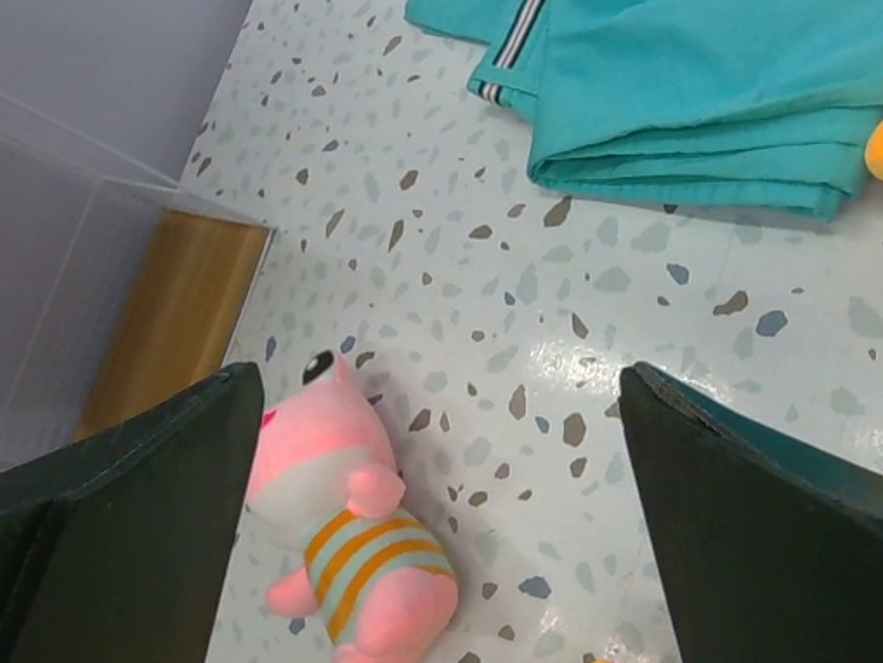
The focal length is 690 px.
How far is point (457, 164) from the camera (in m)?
0.506
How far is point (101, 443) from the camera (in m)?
0.096
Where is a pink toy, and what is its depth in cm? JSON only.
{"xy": [323, 492], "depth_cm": 38.3}
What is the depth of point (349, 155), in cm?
58.4
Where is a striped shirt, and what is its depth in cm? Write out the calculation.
Position in the image: (354, 551)
Edge pixels: (314, 594), (424, 527)
Size in pixels = sqrt((424 - 314)^2 + (594 - 527)^2) = 129 px
True size ≈ 7.2 cm
Distance from the camera = focal length * true size / size in pixels = 690 * 7.2 / 129 = 38.5 cm
